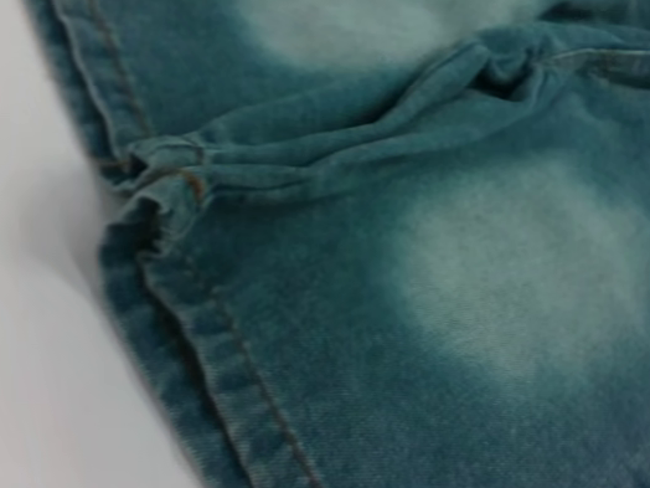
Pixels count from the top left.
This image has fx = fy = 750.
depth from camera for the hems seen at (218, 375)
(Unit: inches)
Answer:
Approximately 8.6 inches
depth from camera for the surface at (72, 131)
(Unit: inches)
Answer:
Approximately 9.7 inches
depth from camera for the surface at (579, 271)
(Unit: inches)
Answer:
Approximately 13.0 inches
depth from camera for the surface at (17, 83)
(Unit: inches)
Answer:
Approximately 9.7 inches
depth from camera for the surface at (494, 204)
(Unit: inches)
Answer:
Approximately 12.9 inches
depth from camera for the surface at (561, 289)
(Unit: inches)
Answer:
Approximately 12.6 inches
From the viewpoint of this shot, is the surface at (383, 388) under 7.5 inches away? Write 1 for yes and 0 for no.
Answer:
0
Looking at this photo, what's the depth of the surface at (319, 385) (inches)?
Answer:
Approximately 9.2 inches
